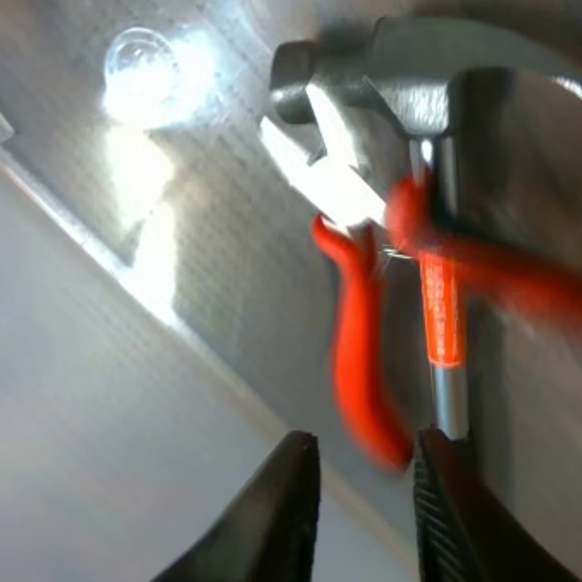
the pliers axial distance ahead of gripper ... 52 mm
the pliers lateral offset from the gripper axis ... Right: 42 mm
required vertical fingertip shift to the pliers, wrist frame ... Up: 11 mm
